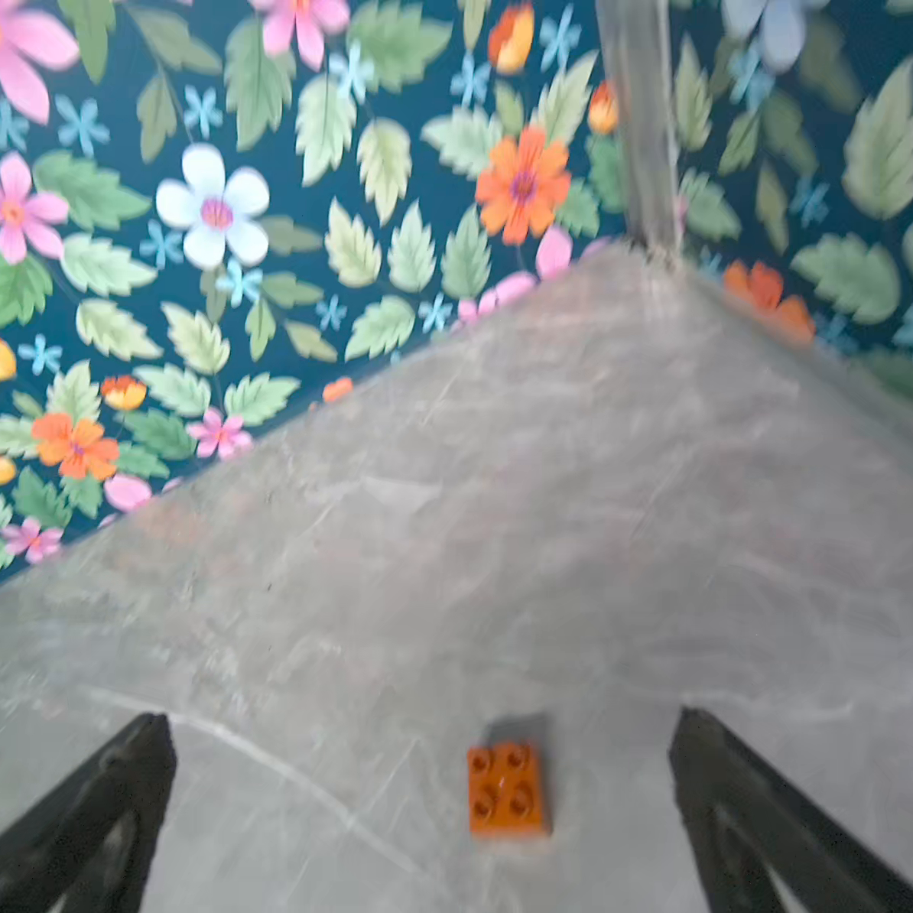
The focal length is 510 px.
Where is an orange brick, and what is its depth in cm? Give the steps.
Pixel: (504, 775)
Opposite edges: (468, 790), (542, 789)
Span in the image = √((542 − 468)² + (790 − 789)²) = 74 px
True span ≈ 3.3 cm
Distance from the camera = focal length × true span / span in the image = 510 × 3.3 / 74 = 22.7 cm
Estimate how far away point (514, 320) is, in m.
0.481
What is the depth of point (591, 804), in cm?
23.0
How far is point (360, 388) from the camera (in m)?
0.517
